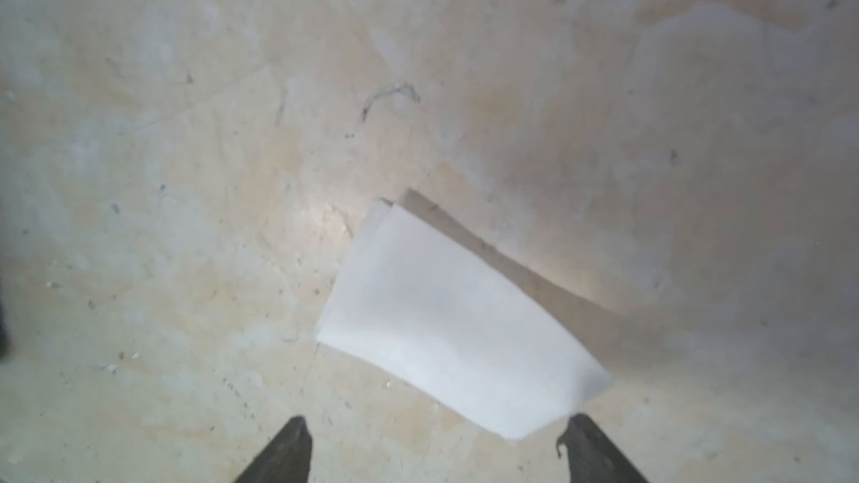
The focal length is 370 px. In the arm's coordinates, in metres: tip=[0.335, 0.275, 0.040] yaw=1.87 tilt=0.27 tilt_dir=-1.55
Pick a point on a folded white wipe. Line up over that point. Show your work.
Folded white wipe: pixel (456, 326)
Spot straight below the gripper: (464, 346)
Error right in the image ≈ -0.003 m
Error up in the image ≈ 0.007 m
Image right, in the arm's axes = (cos(yaw), sin(yaw)) = (cos(1.87), sin(1.87)) = (-0.295, 0.956)
Image up, in the arm's axes = (-sin(yaw), cos(yaw)) = (-0.956, -0.295)
Move = error right × image right + error up × image up = -0.003 × (-0.295, 0.956) + 0.007 × (-0.956, -0.295) = (-0.006, -0.005) m
Target = tip + move = (0.335, 0.275) + (-0.006, -0.005) = (0.329, 0.270) m
Distance to move = √((-0.006)² + (-0.005)²) = 0.008 m
Lined up before the move (within 0.02 m)? 0.008 < 0.02, so yes
